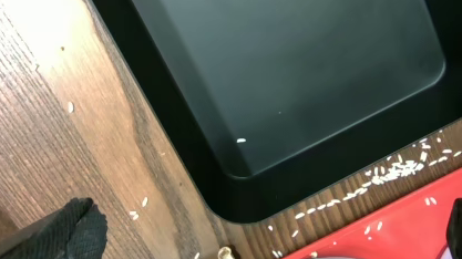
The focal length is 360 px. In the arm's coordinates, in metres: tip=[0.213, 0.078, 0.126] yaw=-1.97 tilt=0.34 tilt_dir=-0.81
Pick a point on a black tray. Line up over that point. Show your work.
Black tray: at (289, 2)
Where the gripper would land: (244, 113)
Offset right in the image ≈ 0.028 m
Offset up in the image ≈ 0.069 m
Image right, in the arm's axes = (cos(yaw), sin(yaw)) = (cos(-1.97), sin(-1.97)) = (-0.389, -0.921)
Image up, in the arm's axes = (-sin(yaw), cos(yaw)) = (0.921, -0.389)
Move = offset right × image right + offset up × image up = 0.028 × (-0.389, -0.921) + 0.069 × (0.921, -0.389) = (0.053, -0.053) m
Goal = tip + move = (0.213, 0.078) + (0.053, -0.053) = (0.266, 0.025) m
Length of the move = √(0.053² + (-0.053)²) = 0.075 m
Already lined up (within 0.02 m)? 0.075 ≥ 0.02, so no
